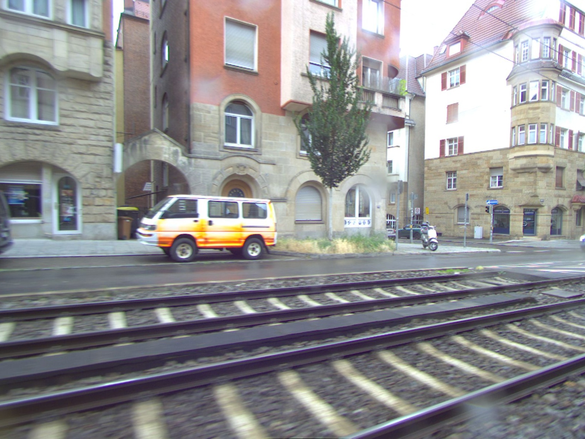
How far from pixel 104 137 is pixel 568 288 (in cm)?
1523

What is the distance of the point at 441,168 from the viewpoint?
36030 millimetres

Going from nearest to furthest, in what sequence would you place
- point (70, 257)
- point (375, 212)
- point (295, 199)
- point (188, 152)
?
point (70, 257) < point (188, 152) < point (295, 199) < point (375, 212)

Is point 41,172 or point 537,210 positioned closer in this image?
point 41,172

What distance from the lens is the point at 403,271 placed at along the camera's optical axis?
31.2 feet

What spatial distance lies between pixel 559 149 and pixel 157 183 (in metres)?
32.4

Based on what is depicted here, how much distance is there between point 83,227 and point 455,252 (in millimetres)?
14849

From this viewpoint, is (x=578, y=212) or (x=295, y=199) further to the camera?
(x=578, y=212)

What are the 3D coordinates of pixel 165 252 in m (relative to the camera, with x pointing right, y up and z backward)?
(-4.13, -1.04, -11.95)

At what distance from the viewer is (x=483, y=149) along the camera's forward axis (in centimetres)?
3192

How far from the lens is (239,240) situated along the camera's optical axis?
11621 millimetres

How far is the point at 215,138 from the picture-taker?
15.9 meters

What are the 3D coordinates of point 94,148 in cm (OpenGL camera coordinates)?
(-729, 252, -1367)

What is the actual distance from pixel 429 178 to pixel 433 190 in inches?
53.4

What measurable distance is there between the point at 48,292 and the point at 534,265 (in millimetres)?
16747

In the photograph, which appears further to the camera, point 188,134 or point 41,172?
point 188,134

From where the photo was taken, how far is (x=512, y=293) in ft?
22.6

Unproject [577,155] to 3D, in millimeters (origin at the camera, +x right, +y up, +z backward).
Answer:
(25865, 5579, -31513)

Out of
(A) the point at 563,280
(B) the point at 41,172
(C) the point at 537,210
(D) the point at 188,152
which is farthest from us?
(C) the point at 537,210

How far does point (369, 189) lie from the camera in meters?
20.2

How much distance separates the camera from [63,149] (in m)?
13.3

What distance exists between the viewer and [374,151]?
20166 mm

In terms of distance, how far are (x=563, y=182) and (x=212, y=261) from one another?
32966 mm
